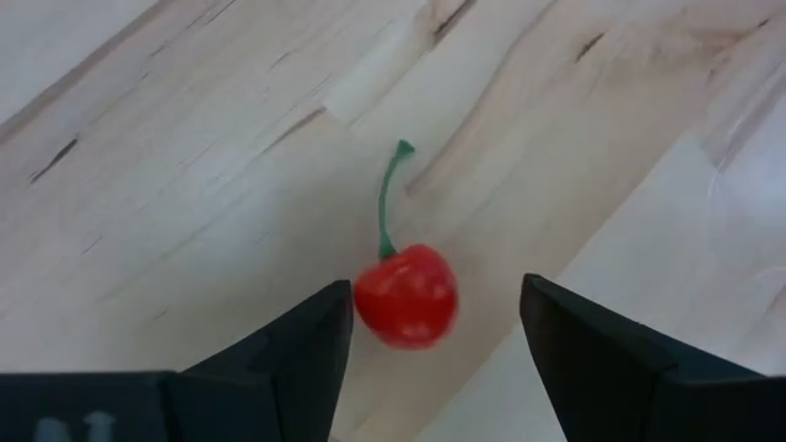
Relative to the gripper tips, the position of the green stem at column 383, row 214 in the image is higher.
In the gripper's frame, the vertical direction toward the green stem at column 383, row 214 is up.
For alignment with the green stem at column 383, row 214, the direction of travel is left.
